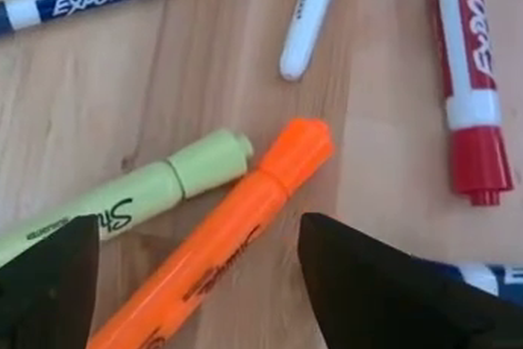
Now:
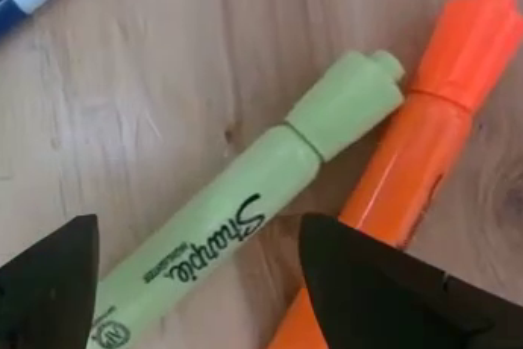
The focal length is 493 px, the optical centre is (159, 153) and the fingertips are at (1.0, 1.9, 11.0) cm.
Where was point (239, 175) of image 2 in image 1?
[123, 187]
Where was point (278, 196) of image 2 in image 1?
[145, 208]
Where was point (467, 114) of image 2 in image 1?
[285, 192]
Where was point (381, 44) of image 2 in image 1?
[244, 132]
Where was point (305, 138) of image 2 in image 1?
[177, 175]
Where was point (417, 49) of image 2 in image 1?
[267, 146]
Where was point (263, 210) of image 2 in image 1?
[131, 213]
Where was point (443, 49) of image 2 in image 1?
[281, 147]
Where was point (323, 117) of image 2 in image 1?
[193, 165]
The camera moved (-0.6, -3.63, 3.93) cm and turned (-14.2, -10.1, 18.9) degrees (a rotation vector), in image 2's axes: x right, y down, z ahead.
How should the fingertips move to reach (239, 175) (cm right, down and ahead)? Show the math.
Same point in image 1: (123, 187)
Lens distortion: small
Without the rotation = (123, 187) rotated by (14.2, 10.1, -18.9) degrees = (202, 61)
Disparity in y = 61 - 175 = -114 px
Pixels from centre = 61 - 153 = -92 px
Depth = (focal length · move down - pixels from centre · move ahead) / disparity = (493 · (-3.63) - (-92) · 3.93) / (-114) = (-1789.59 - (-361.56)) / (-114) = -1428.03 / (-114) = 12.5 cm
Right of the camera = (x - centre x) · depth / focal length = (239 - 159) · 12.5 / 493 = 2.0 cm
Down from the camera = (y - centre y) · depth / focal length = (175 - 153) · 12.5 / 493 = 0.6 cm
From the fingertips = (right, down, depth) - fingertips = (2.0, 0.6, 12.5) - (1.0, 1.9, 11.0) = (1.0, -1.3, 1.5) cm
Would closing now pinch that exact spot? no
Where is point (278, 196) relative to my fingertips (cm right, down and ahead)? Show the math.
Same point in image 1: (145, 208)
Lens distortion: small
Without the rotation = (145, 208) rotated by (14.2, 10.1, -18.9) degrees = (230, 74)
Disparity in y = 74 - 196 = -122 px
Pixels from centre = 74 - 153 = -79 px
Depth = (focal length · move down - pixels from centre · move ahead) / disparity = (493 · (-3.63) - (-79) · 3.93) / (-122) = (-1789.59 - (-310.47)) / (-122) = -1479.12 / (-122) = 12.1 cm
Right of the camera = (x - centre x) · depth / focal length = (278 - 159) · 12.1 / 493 = 2.9 cm
Down from the camera = (y - centre y) · depth / focal length = (196 - 153) · 12.1 / 493 = 1.1 cm
From the fingertips = (right, down, depth) - fingertips = (2.9, 1.1, 12.1) - (1.0, 1.9, 11.0) = (1.9, -0.8, 1.1) cm
Would closing now pinch that exact spot? maybe
